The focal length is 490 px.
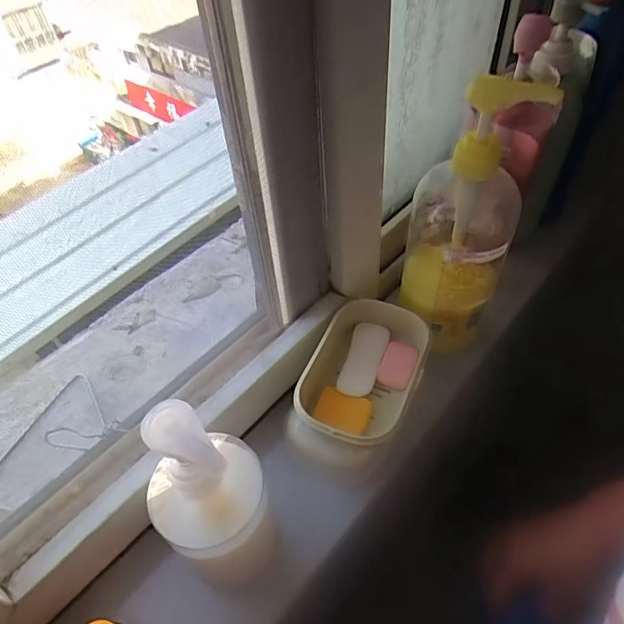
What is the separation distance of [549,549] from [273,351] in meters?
0.293

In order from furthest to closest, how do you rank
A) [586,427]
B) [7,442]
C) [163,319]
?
[586,427] → [163,319] → [7,442]

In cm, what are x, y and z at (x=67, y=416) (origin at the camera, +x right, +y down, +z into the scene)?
(-25.2, 10.7, 50.0)

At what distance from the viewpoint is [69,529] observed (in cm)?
34.2

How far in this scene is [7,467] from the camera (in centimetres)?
47.0

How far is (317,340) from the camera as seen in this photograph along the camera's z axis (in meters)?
0.447

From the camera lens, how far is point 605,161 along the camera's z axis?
1.815ft

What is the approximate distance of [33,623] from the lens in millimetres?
325

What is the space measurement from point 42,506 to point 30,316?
0.388 meters

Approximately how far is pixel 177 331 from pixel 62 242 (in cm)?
39.2

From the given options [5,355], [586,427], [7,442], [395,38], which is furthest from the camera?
[586,427]

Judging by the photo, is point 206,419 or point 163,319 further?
point 163,319

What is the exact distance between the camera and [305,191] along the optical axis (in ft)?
1.260

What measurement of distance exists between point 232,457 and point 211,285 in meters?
0.317

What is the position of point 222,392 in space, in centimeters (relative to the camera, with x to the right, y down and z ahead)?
(-7.4, 6.7, 40.4)

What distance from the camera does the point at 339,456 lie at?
0.396m

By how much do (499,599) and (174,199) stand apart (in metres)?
0.688

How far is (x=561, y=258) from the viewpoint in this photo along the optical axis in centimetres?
61.9

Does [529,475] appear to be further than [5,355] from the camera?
Yes

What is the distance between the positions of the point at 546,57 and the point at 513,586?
46.8cm

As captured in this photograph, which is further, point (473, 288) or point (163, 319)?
point (163, 319)

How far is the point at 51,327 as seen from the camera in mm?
711

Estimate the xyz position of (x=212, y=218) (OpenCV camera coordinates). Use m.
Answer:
(-0.150, -0.142, 0.738)
